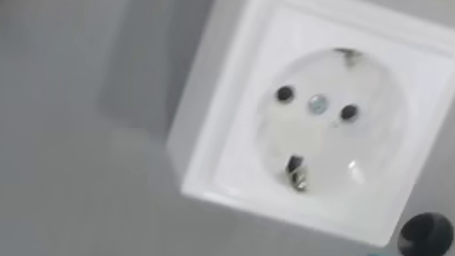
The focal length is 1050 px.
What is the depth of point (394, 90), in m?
0.277
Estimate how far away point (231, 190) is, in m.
0.283
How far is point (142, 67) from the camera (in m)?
0.318
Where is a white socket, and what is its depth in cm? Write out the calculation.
Position in the image: (329, 71)
Edge pixels: (196, 58), (435, 138)
Span in pixels = √((435 - 196)² + (138 - 58)²) = 252 px
True span ≈ 7.0 cm
Distance from the camera = focal length × true span / span in pixels = 1050 × 7.0 / 252 = 29.2 cm
